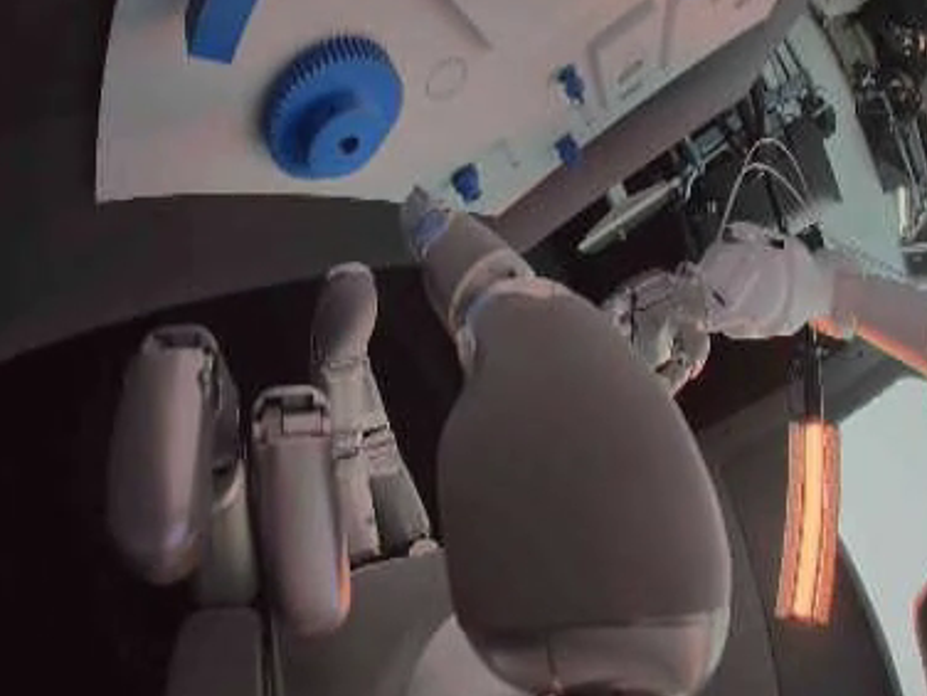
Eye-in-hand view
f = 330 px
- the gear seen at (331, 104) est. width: 2.2 in
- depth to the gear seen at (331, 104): 4.2 in
